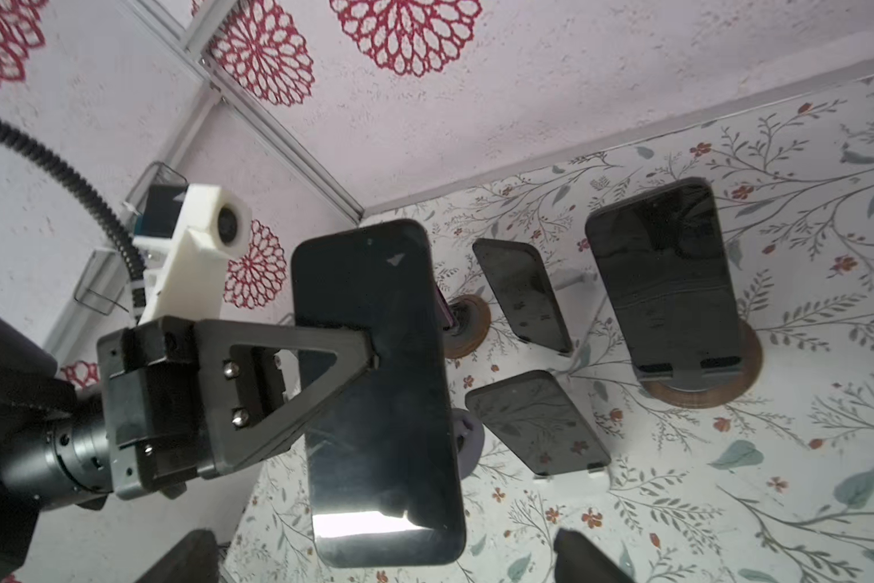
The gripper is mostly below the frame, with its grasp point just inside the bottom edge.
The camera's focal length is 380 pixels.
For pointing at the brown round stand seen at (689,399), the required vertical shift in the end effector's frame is down.
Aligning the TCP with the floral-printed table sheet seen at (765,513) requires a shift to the right.
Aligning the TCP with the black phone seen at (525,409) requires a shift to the right.
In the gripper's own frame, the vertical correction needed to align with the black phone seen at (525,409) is 0.098 m down.
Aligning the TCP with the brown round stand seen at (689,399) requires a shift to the right.
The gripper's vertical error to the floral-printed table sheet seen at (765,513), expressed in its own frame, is 0.149 m down.
